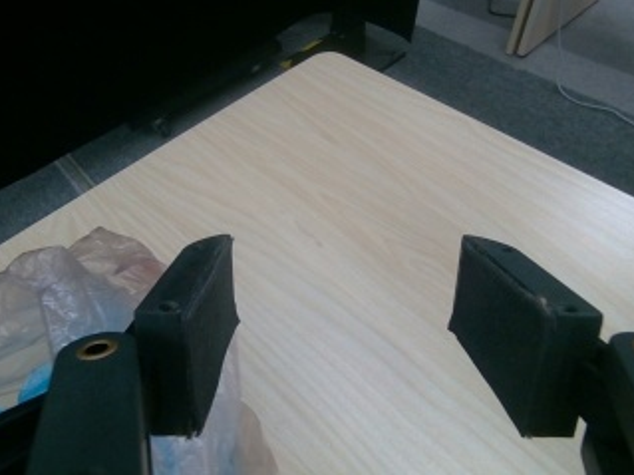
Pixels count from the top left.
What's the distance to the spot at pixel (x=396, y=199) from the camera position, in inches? 14.4 inches
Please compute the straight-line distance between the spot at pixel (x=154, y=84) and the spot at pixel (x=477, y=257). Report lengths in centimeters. 114.3 centimeters
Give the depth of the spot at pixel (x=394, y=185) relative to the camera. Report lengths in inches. 14.8 inches
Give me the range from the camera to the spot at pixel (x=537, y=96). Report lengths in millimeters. 1413 millimeters
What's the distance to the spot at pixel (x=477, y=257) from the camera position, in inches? 3.6 inches
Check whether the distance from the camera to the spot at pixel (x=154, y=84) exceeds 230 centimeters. no
